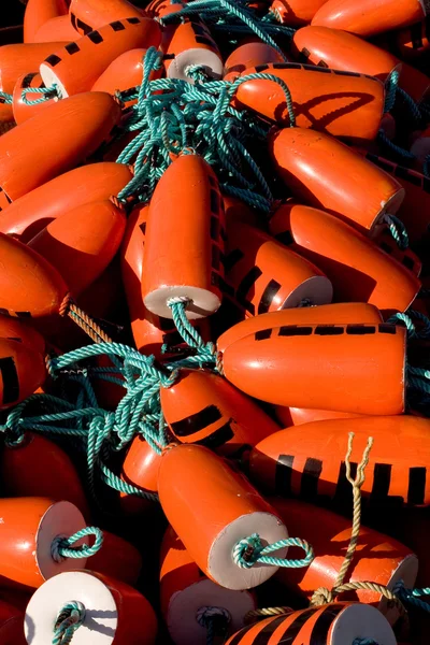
How long is the rope knot near <76, 552> from one end to the other (metres)? Tell me briefly.
About 0.09 meters.
For my lab report, what is the width of the cylindrical float near <324, 367> (metres)? Tell me briefly.
0.14 meters wide.
Okay, and how long is the cylindrical float near <324, 367> (metres)? Tell me briefly.
That's around 0.30 meters.
depth of the cylindrical float near <324, 367>
Use metres. Tell me briefly.
1.97 meters, roughly.
